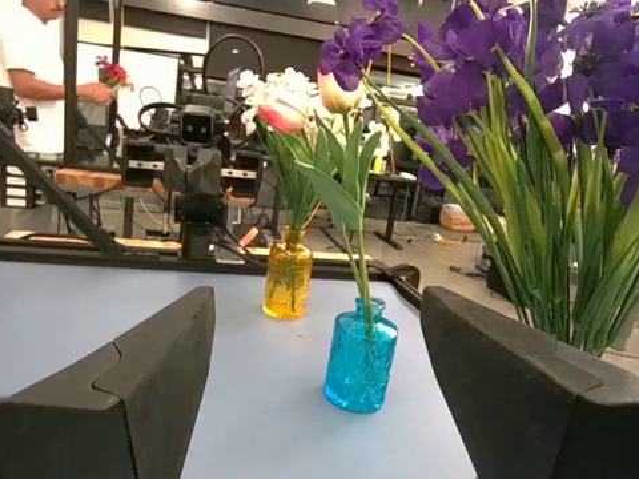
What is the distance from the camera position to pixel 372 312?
1.391 ft

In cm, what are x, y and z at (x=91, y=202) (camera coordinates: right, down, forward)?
(-92.0, -14.7, 168.0)

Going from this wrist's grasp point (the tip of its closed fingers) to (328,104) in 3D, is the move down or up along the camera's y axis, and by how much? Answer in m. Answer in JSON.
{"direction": "up", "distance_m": 0.121}

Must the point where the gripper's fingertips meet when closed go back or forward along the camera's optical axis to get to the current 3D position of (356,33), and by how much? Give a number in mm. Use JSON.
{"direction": "forward", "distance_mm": 104}

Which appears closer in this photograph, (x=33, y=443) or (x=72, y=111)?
(x=33, y=443)

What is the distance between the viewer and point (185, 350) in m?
0.079

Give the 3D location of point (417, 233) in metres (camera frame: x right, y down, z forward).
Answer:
(1.164, -0.074, 5.328)

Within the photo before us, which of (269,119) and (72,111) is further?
(72,111)

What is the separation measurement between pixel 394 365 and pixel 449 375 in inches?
18.17

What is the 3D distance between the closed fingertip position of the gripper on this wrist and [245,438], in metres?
0.307

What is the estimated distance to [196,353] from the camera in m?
0.086

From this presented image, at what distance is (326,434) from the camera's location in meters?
0.393

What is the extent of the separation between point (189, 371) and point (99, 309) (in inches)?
21.40

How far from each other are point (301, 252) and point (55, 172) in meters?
1.472

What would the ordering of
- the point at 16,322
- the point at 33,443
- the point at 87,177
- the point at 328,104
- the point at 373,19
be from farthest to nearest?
the point at 87,177, the point at 16,322, the point at 328,104, the point at 373,19, the point at 33,443

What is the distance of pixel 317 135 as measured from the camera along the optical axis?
366mm

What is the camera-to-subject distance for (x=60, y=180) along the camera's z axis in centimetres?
161.7

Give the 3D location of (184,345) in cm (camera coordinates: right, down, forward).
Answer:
(-2.5, 1.9, 7.8)

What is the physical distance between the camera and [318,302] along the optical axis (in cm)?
69.5

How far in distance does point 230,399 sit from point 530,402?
38.5 centimetres

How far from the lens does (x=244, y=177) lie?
59.0 cm

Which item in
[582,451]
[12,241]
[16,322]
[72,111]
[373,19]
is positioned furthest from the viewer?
[72,111]

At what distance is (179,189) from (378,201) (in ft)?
15.848

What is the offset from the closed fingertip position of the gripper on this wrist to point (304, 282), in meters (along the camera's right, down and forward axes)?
(-0.025, 0.043, 0.504)

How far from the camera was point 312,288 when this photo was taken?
0.762 m

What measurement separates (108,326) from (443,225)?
5469 mm

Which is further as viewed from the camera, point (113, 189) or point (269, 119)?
point (113, 189)
